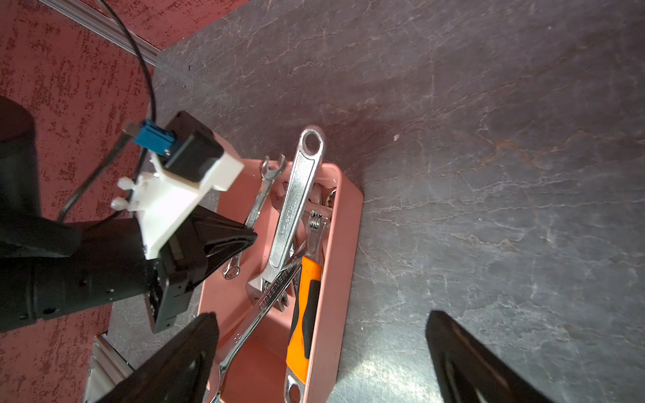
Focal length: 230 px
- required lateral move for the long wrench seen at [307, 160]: Left.
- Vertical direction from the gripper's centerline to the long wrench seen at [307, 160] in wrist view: Up.
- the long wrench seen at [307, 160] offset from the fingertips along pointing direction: 0.134 m.
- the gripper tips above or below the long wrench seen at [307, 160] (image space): Below.
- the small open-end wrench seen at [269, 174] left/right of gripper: Left.
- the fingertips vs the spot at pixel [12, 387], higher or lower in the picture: Higher.
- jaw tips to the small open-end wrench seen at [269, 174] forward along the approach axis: 0.154 m.
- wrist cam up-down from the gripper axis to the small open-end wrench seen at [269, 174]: 0.005 m up.
